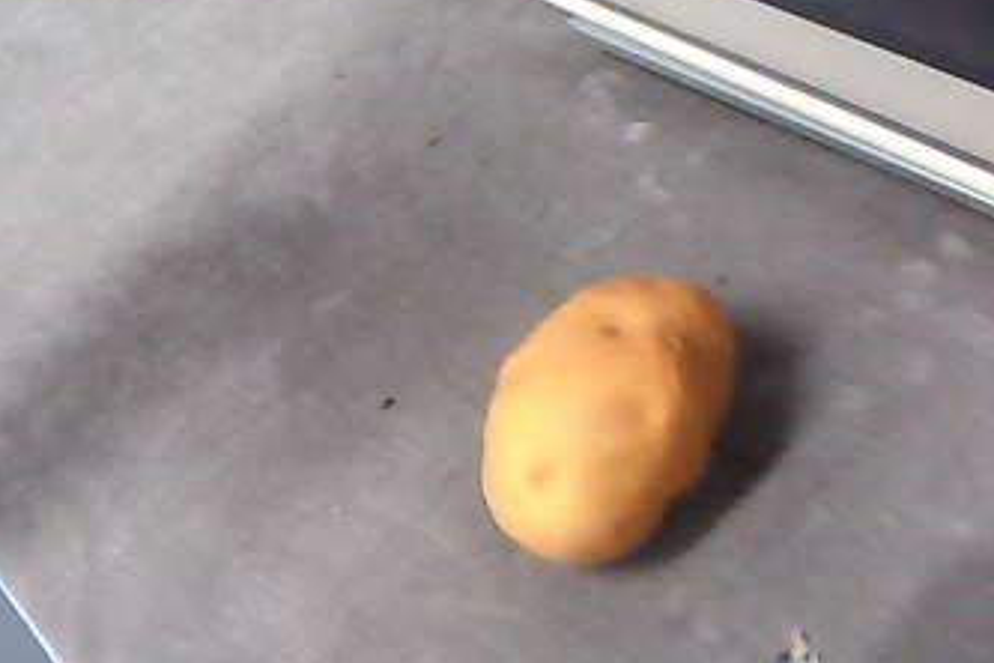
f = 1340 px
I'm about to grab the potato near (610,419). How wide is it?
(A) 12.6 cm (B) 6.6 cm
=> B
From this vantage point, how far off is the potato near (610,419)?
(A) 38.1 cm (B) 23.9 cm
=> A
